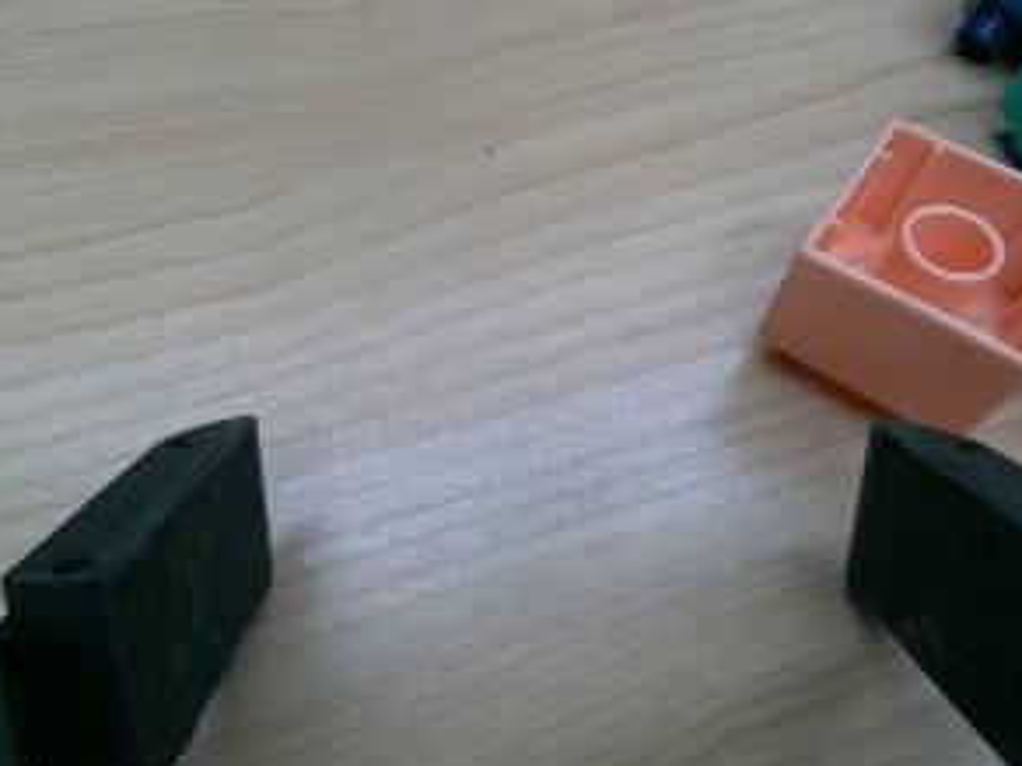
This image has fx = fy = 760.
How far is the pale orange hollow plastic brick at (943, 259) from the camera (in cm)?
10.4
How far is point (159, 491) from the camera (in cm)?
7.0
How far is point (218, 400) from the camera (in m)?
0.115
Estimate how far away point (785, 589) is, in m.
0.102
